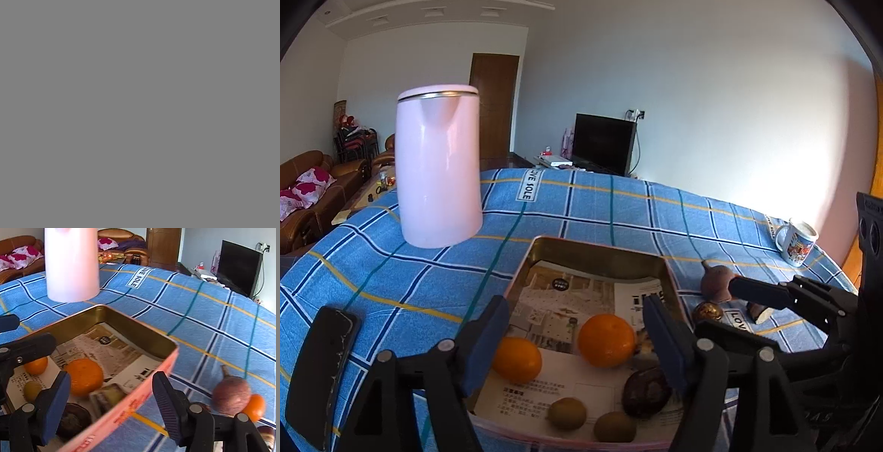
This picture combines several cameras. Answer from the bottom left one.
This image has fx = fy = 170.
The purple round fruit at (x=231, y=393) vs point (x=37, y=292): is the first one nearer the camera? yes
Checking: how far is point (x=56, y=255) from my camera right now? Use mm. 299 mm
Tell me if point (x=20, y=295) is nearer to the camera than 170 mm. no
